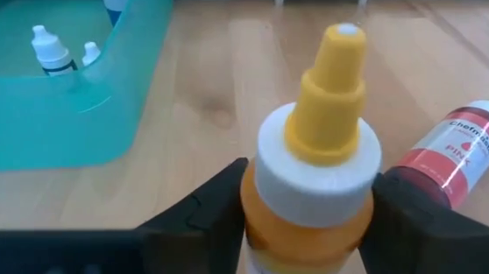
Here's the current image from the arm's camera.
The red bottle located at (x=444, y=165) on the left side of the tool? nope
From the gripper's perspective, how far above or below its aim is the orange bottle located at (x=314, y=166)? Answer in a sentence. In the wrist view, the vertical jog that puts the tool tip in line with the orange bottle located at (x=314, y=166) is 1 in up.
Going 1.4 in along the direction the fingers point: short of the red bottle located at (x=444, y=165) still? nope
